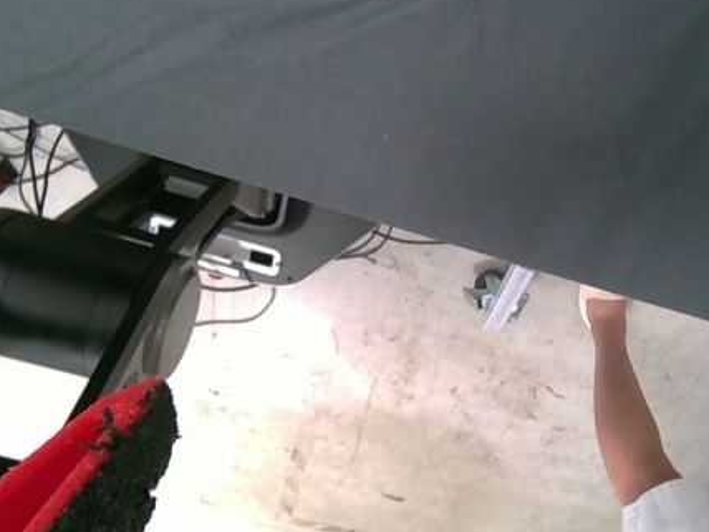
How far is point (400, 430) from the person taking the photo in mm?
1857

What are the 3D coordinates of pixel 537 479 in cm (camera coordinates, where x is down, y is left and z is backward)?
(65.9, -56.5, -192.9)

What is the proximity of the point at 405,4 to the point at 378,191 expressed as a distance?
7.1 centimetres

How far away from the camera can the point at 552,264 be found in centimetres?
24.9

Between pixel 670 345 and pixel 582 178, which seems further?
pixel 670 345

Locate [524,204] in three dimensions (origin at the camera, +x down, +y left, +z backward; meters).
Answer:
(-0.023, -0.064, -0.234)

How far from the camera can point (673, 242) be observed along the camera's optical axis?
231 mm

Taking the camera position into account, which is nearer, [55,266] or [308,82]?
[308,82]

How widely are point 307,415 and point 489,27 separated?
1.76 metres

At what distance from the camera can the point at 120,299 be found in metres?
0.53

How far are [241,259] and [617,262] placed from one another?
33.16 inches

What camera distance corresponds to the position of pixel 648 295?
251 millimetres

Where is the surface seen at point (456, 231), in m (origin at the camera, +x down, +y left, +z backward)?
(-0.014, -0.040, -0.248)

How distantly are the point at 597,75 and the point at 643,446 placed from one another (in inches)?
35.55

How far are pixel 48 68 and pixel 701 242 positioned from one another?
0.24 metres

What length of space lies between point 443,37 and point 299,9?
4.6cm

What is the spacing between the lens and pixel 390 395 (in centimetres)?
176.2

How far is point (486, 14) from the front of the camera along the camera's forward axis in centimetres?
19.2

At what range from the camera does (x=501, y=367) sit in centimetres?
162.5

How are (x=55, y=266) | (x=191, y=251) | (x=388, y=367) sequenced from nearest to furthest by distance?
1. (x=55, y=266)
2. (x=191, y=251)
3. (x=388, y=367)

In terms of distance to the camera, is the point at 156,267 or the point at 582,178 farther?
the point at 156,267

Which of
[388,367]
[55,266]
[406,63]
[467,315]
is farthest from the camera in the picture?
[388,367]

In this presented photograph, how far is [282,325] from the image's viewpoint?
1.65m
